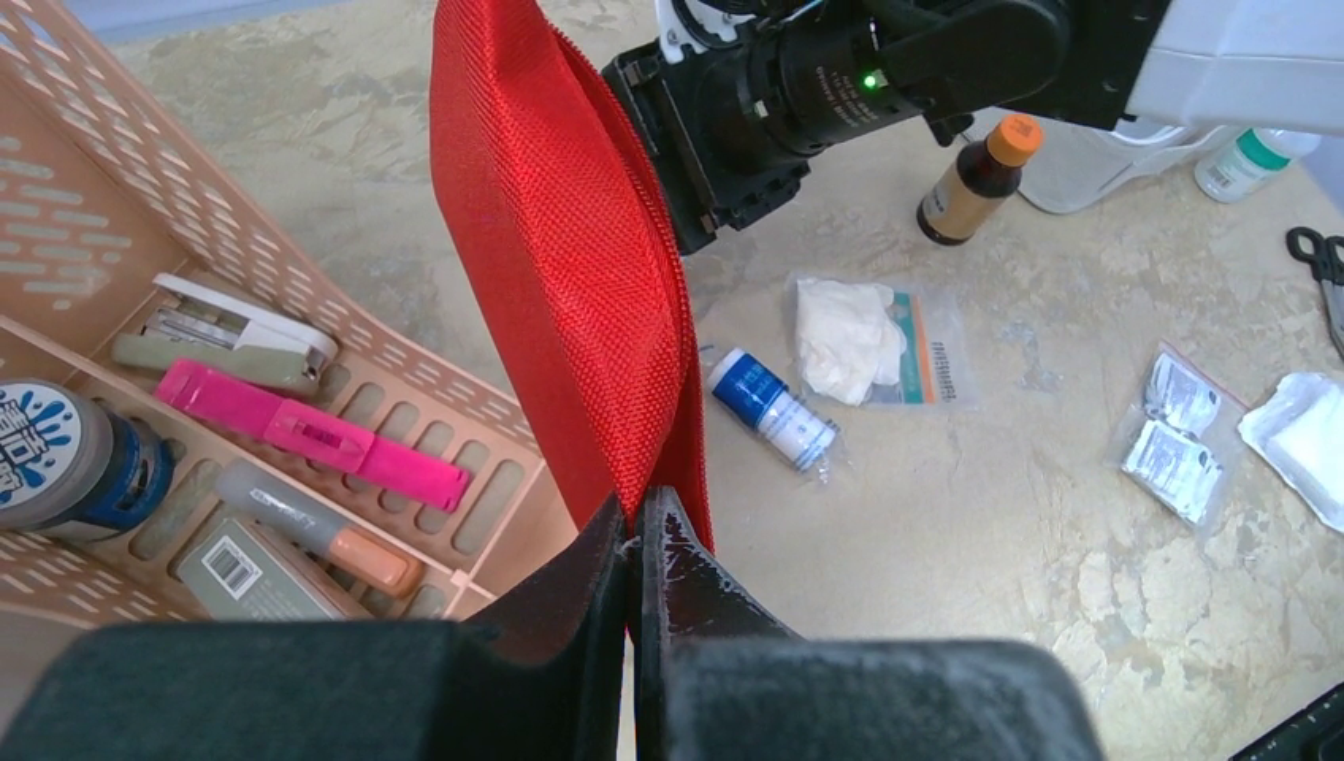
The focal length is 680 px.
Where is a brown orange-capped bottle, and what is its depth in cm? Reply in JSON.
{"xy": [981, 178], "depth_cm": 43.7}
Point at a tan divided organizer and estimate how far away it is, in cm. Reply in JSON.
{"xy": [124, 210], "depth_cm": 34.2}
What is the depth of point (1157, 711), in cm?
40.2
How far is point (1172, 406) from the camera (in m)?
0.47
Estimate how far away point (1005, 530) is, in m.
0.43
